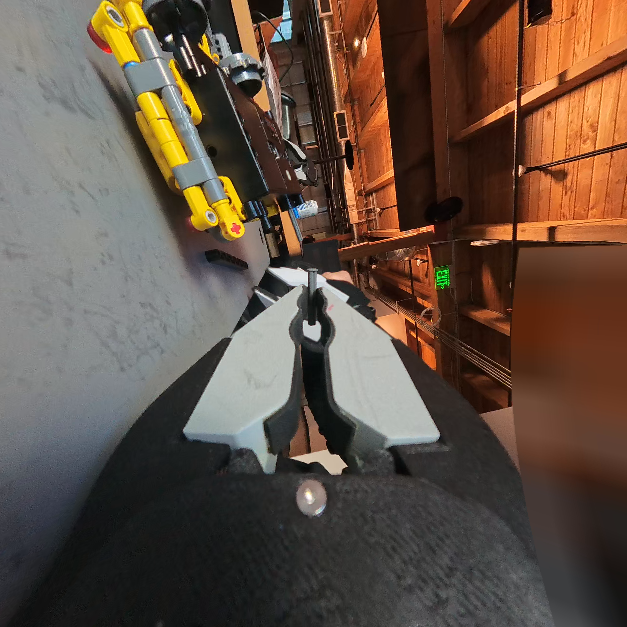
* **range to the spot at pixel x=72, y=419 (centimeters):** 5.8
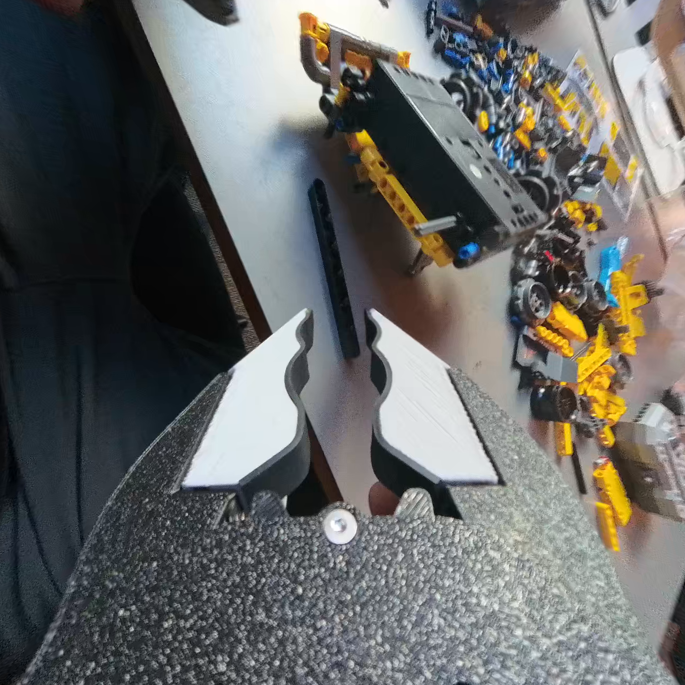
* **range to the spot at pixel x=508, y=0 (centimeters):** 27.5
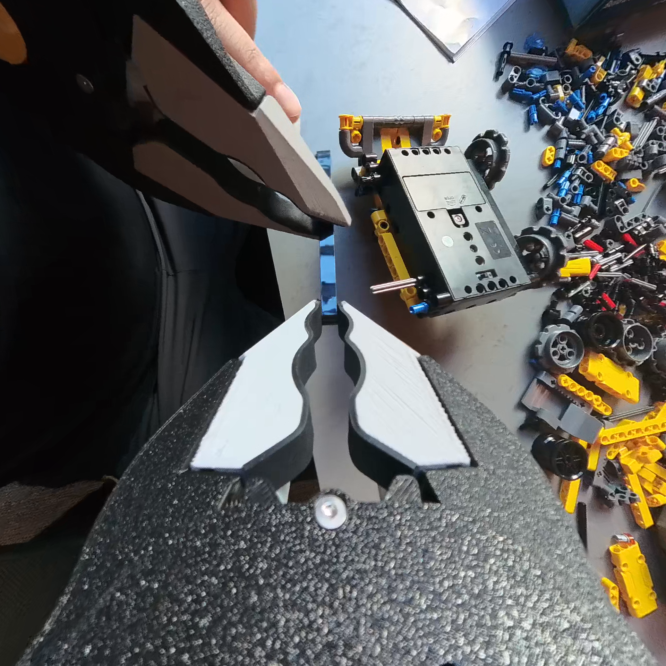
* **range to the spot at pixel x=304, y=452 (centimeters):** 7.2
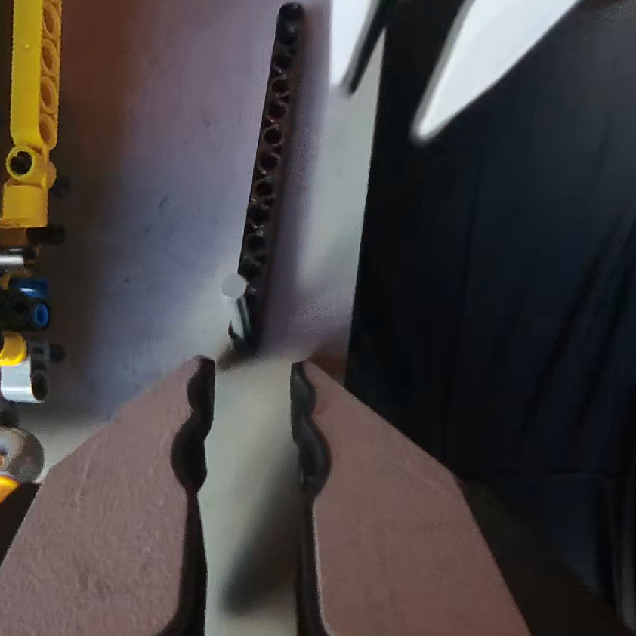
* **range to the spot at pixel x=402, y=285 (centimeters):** 29.8
